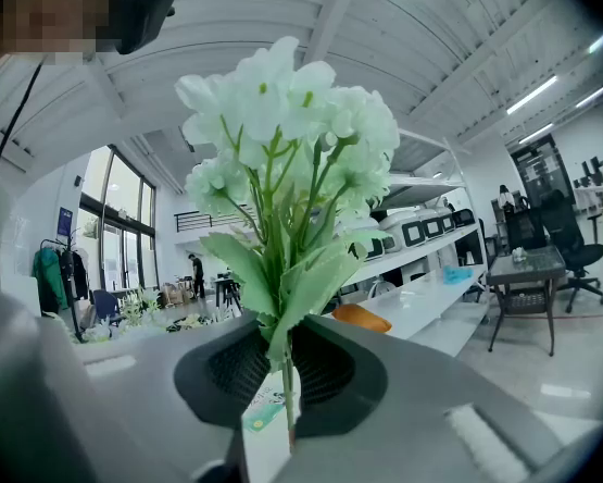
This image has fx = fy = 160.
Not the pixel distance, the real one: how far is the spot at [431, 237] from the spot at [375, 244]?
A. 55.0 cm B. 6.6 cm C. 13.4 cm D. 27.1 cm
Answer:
A. 55.0 cm
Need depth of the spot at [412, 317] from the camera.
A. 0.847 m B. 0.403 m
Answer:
A. 0.847 m
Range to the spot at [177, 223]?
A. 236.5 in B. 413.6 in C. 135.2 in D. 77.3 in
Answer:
A. 236.5 in
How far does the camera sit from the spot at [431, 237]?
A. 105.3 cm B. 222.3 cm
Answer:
A. 105.3 cm
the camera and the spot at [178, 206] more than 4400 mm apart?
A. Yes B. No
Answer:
A. Yes
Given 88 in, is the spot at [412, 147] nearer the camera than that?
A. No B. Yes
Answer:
B. Yes
